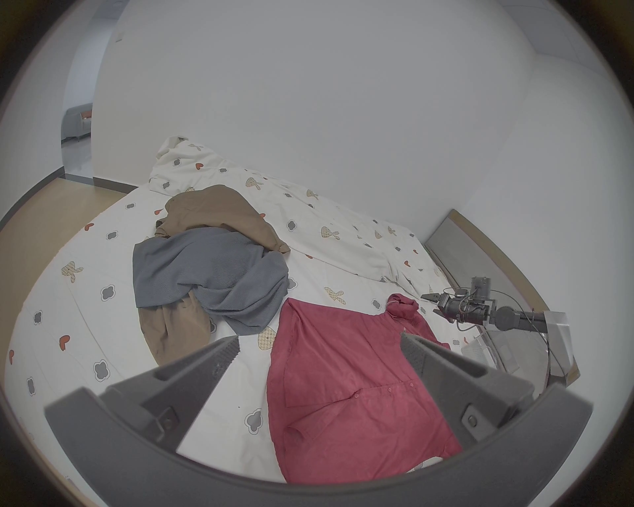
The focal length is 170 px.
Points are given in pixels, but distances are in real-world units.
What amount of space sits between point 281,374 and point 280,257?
0.269m

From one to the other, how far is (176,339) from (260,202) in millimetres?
601

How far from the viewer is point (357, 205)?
1.101 meters

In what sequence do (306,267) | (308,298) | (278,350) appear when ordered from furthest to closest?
(306,267) → (308,298) → (278,350)

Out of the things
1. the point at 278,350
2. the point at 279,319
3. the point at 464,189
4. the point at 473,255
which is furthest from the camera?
the point at 464,189

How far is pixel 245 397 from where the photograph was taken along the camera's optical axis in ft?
0.811

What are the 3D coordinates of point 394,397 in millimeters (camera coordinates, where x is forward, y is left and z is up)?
(341, -203, -374)

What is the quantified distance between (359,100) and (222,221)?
0.943 metres

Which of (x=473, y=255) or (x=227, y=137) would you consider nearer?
(x=227, y=137)

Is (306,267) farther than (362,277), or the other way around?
(362,277)

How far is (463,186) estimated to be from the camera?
3.500 feet

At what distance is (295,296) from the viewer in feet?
1.589

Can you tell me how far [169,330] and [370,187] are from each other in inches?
45.59

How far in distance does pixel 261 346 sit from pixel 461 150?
1592 mm

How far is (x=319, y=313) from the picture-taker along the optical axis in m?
0.457

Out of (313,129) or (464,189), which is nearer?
(313,129)

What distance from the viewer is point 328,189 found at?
1018mm

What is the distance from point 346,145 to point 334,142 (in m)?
0.072

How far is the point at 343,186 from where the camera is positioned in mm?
1013

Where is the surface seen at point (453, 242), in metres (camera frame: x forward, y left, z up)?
(1.127, -1.072, 0.091)

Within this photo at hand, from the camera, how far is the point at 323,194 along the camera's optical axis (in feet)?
3.394

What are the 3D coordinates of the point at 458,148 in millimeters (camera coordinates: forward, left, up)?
(868, -998, 747)

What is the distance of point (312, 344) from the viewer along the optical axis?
0.382m
